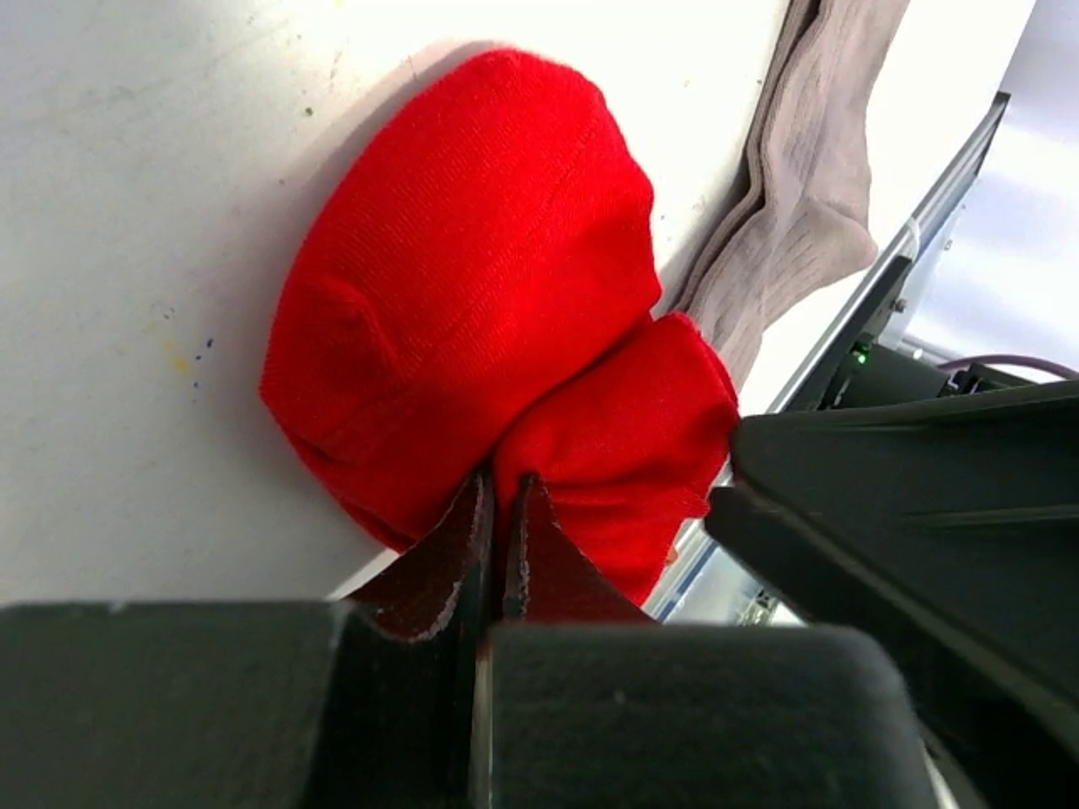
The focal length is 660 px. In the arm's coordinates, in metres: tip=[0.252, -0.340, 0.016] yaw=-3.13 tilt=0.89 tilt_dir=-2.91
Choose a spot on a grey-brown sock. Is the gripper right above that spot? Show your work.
Grey-brown sock: pixel (793, 236)
Going straight down, the gripper lands at: (481, 468)
Gap right in the image: about 0.140 m
Gap up in the image: about 0.011 m
Image right, in the arm's axes = (cos(yaw), sin(yaw)) = (cos(-3.13), sin(-3.13)) = (-1.000, -0.012)
Image up, in the arm's axes = (-sin(yaw), cos(yaw)) = (0.012, -1.000)
Move = gap right * image right + gap up * image up = 0.140 * (-1.000, -0.012) + 0.011 * (0.012, -1.000) = (-0.140, -0.013) m
Goal = tip + move = (0.252, -0.340) + (-0.140, -0.013) = (0.112, -0.353) m
Length of the move = sqrt((-0.140)^2 + (-0.013)^2) = 0.141 m
Lined up (within 0.02 m)? 0.141 >= 0.02, so no
